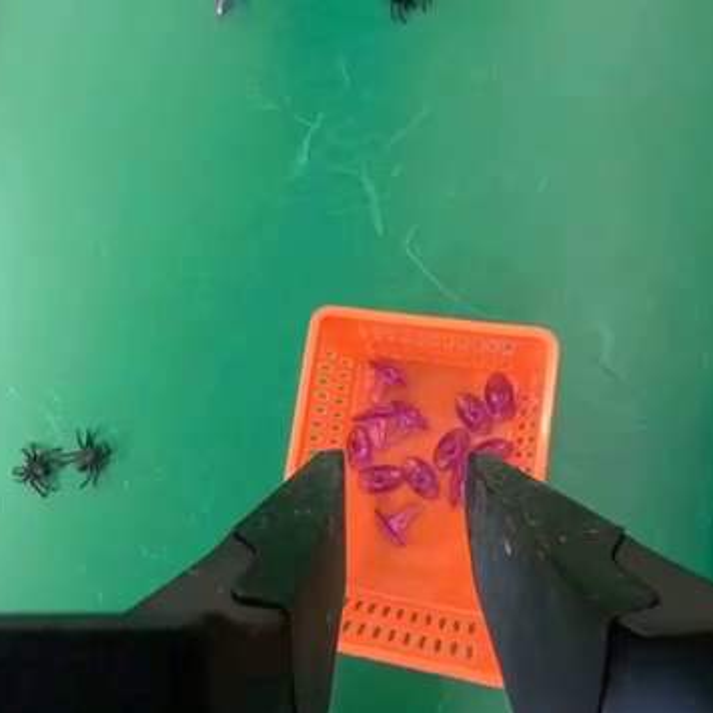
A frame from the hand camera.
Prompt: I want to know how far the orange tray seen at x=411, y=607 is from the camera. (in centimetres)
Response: 32.5

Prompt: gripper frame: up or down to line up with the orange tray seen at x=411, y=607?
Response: down

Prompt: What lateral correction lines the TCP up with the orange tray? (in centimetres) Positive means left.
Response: -2.1

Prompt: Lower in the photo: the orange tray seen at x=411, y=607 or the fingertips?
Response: the orange tray seen at x=411, y=607

